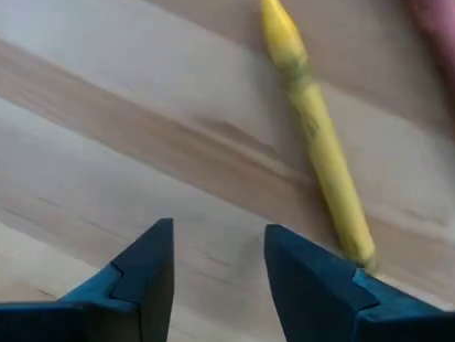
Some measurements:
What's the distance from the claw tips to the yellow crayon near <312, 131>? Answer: About 3.9cm
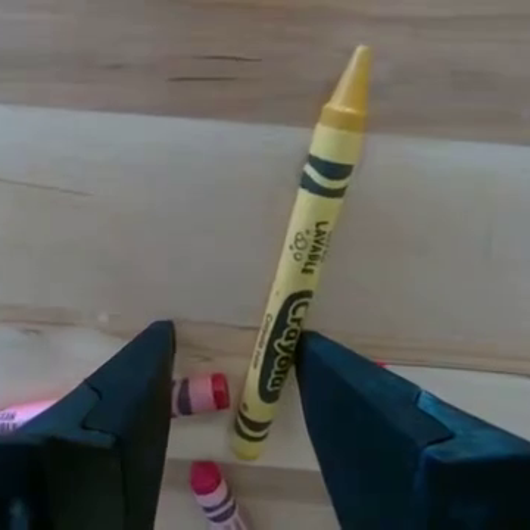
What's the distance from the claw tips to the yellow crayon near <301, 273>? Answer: About 2.9cm
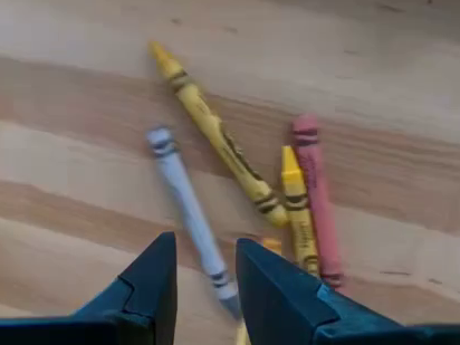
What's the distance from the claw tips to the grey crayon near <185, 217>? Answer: About 5.3cm
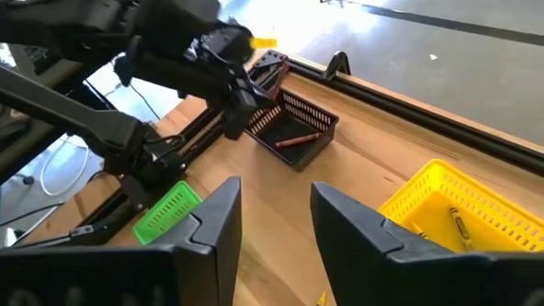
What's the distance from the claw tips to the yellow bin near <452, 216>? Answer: About 36.9cm
